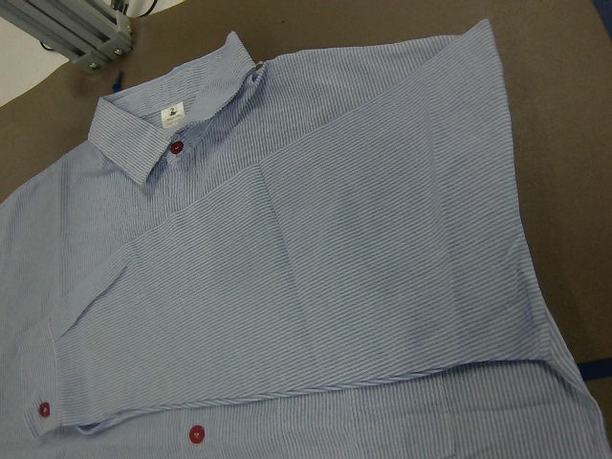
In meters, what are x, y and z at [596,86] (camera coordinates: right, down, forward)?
(0.183, -0.090, 0.278)

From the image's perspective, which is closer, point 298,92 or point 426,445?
point 426,445

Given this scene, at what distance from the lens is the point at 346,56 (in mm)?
351

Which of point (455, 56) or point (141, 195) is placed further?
point (141, 195)

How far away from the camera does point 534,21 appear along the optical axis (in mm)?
301

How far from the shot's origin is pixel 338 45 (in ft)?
1.18

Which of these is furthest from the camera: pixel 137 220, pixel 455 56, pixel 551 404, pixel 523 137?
pixel 137 220

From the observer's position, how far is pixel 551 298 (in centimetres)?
26.5

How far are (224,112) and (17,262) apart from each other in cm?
27.4

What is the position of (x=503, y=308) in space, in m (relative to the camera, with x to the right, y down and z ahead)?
(0.118, 0.048, 0.265)

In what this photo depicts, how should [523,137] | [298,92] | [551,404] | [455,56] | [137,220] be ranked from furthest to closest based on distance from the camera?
1. [137,220]
2. [298,92]
3. [455,56]
4. [523,137]
5. [551,404]

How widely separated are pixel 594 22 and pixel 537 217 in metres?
0.14

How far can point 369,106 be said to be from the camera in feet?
1.10

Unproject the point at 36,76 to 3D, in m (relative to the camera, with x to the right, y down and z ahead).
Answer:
(-0.418, -0.234, 0.682)

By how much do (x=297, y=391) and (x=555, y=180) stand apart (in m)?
0.22

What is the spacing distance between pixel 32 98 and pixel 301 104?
1.118ft

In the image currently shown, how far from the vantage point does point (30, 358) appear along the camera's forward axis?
0.42 m

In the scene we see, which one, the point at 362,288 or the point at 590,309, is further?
the point at 362,288

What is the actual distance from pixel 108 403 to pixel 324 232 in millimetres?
233

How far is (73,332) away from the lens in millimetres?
403

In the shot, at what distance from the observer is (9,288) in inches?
17.82

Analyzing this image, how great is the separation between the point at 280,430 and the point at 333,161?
0.20 meters

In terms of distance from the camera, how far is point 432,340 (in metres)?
0.28
